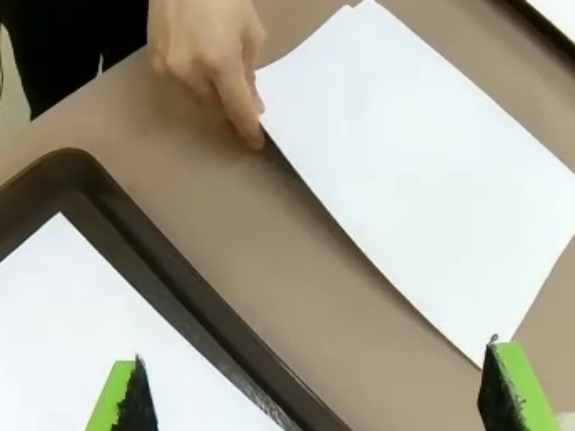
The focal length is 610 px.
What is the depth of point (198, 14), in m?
0.412
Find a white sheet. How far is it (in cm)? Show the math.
Location: (458, 204)
Opposite edges: (299, 45), (541, 287)
Size in the image = sqrt((541 - 299)**2 + (287 - 45)**2) = 342 px
Real size ~ 29.9 cm
Distance = focal length * real size / size in the image = 610 * 29.9 / 342 = 53.3 cm
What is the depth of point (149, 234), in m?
0.421
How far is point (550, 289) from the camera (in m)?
0.472
